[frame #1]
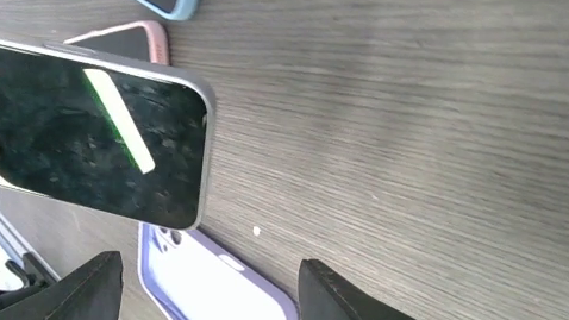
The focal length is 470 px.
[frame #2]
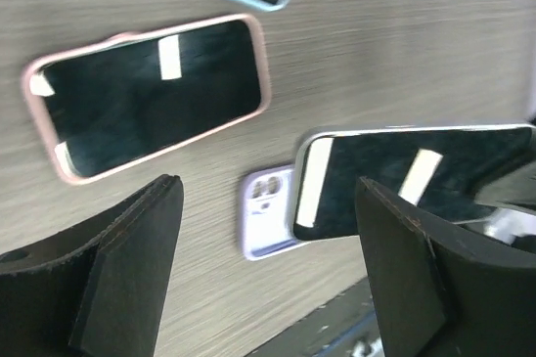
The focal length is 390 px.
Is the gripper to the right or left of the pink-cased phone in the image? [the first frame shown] right
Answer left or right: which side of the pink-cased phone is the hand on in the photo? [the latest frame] right
